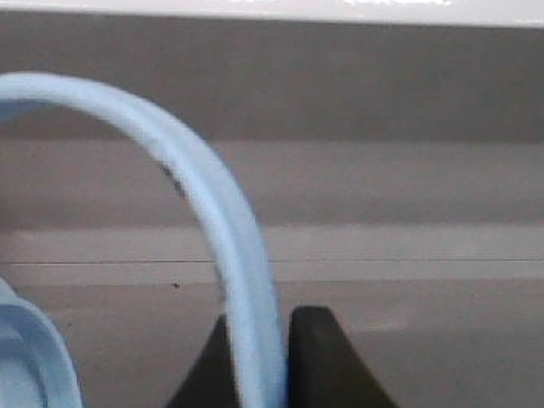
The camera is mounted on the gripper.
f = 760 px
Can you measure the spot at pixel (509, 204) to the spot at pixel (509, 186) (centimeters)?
1.8 centimeters
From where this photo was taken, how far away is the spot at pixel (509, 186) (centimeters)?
66.8 centimeters
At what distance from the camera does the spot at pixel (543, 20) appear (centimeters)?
23.9 centimeters
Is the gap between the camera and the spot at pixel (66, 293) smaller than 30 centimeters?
no
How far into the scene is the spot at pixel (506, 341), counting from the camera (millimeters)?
588 millimeters
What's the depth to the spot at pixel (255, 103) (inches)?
23.9 inches
